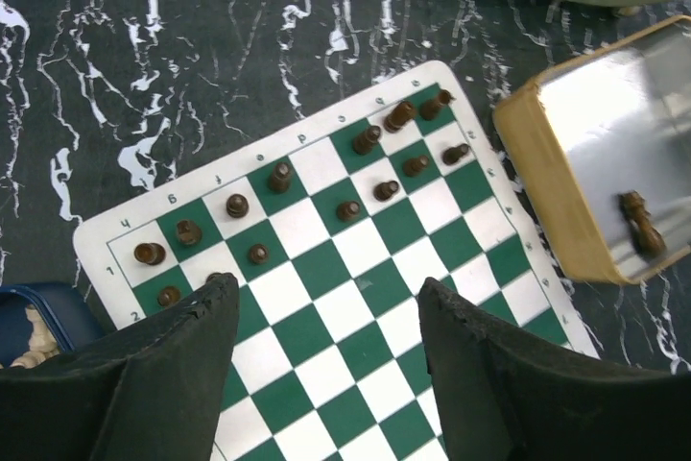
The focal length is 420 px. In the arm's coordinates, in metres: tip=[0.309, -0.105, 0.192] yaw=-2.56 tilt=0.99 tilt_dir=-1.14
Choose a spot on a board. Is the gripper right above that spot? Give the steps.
Board: at (328, 398)
Where the gripper would land: (280, 278)
Gap right in the picture ≈ 0.039 m
Gap up in the picture ≈ -0.092 m
Picture right, in the arm's axes = (cos(yaw), sin(yaw)) = (cos(-2.56), sin(-2.56)) = (-0.836, -0.549)
Picture up, in the arm's axes = (-sin(yaw), cos(yaw)) = (0.549, -0.836)
Move = gap right · picture right + gap up · picture up = 0.039 · (-0.836, -0.549) + (-0.092) · (0.549, -0.836) = (-0.083, 0.056) m
New position = tip + move = (0.309, -0.105) + (-0.083, 0.056) = (0.226, -0.049) m
Distance to move = √((-0.083)² + 0.056²) = 0.100 m
Lined up (within 0.02 m)? 0.100 ≥ 0.02, so no
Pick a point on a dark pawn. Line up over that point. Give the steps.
Dark pawn: at (366, 141)
Where the gripper would land: (280, 278)
Gap right in the picture ≈ 0.061 m
Gap up in the picture ≈ 0.104 m
Picture right, in the arm's axes = (cos(yaw), sin(yaw)) = (cos(-2.56), sin(-2.56)) = (-0.836, -0.549)
Picture up, in the arm's axes = (-sin(yaw), cos(yaw)) = (0.549, -0.836)
Move = gap right · picture right + gap up · picture up = 0.061 · (-0.836, -0.549) + 0.104 · (0.549, -0.836) = (0.006, -0.120) m
New position = tip + move = (0.309, -0.105) + (0.006, -0.120) = (0.315, -0.225) m
Distance to move = √(0.006² + (-0.120)²) = 0.120 m
Lined up before moving (within 0.02 m)? 0.120 ≥ 0.02, so no
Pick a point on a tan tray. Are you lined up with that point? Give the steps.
Tan tray: at (622, 122)
Where the gripper would land: (280, 278)
Gap right in the picture ≈ 0.325 m
Gap up in the picture ≈ 0.148 m
Picture right, in the arm's axes = (cos(yaw), sin(yaw)) = (cos(-2.56), sin(-2.56)) = (-0.836, -0.549)
Picture up, in the arm's axes = (-sin(yaw), cos(yaw)) = (0.549, -0.836)
Move = gap right · picture right + gap up · picture up = 0.325 · (-0.836, -0.549) + 0.148 · (0.549, -0.836) = (-0.190, -0.302) m
New position = tip + move = (0.309, -0.105) + (-0.190, -0.302) = (0.119, -0.407) m
Distance to move = √((-0.190)² + (-0.302)²) = 0.357 m
Lined up (within 0.02 m)? 0.357 ≥ 0.02, so no
